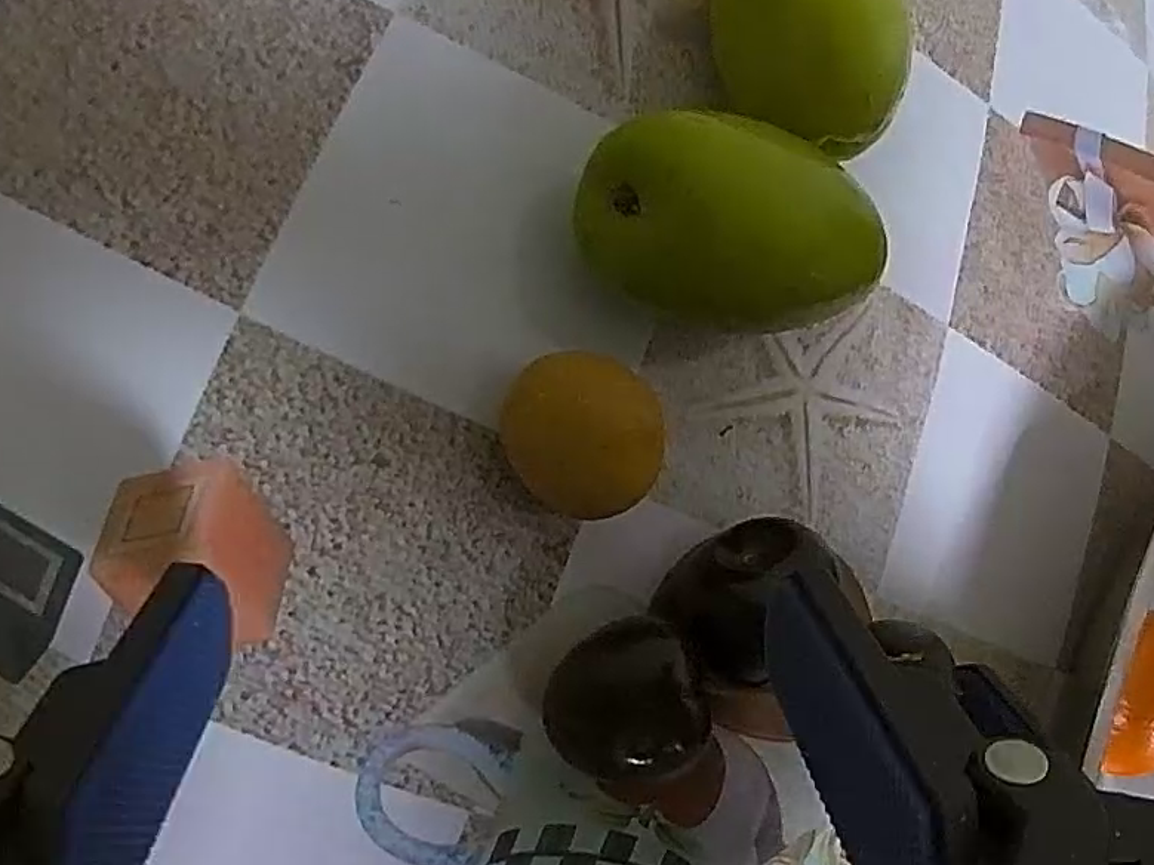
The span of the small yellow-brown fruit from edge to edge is 2.6 cm.
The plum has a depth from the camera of 13.1 cm.
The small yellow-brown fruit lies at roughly 13.4 cm from the camera.
